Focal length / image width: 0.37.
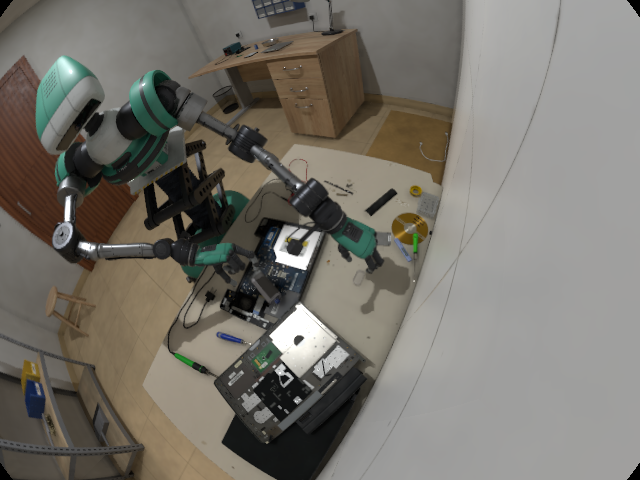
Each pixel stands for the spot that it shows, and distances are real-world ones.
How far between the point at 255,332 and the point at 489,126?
0.697 m

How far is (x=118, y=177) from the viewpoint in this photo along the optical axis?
52.7 centimetres

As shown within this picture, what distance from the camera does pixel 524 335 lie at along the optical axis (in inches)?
1.68

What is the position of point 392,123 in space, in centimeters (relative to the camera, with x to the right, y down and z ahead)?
(44.6, -71.6, 127.6)

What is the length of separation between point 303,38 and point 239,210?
1.436 m

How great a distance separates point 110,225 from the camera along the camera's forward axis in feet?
5.861

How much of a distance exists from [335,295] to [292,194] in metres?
0.384

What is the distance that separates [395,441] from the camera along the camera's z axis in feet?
0.331

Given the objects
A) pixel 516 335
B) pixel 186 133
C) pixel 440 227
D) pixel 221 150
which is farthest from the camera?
pixel 186 133

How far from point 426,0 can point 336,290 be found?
190.5cm

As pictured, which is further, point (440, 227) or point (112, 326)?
point (112, 326)

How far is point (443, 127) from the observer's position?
1.187 m

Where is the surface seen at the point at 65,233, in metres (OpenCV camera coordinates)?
(-0.668, -0.017, 0.354)

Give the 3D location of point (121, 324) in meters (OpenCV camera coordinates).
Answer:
(-1.521, 0.647, 1.264)

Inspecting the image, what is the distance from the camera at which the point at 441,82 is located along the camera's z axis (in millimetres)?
1401

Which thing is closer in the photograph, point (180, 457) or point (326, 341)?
point (326, 341)

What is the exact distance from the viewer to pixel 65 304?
1.386 meters

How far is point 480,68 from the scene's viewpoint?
0.703 feet

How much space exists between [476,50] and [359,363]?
2.419ft

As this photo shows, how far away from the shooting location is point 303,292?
0.663m

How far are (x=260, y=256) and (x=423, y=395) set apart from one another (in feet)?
2.252

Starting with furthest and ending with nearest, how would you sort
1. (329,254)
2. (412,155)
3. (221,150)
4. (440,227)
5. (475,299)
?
1. (221,150)
2. (412,155)
3. (329,254)
4. (440,227)
5. (475,299)

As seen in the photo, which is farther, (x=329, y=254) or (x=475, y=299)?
(x=329, y=254)
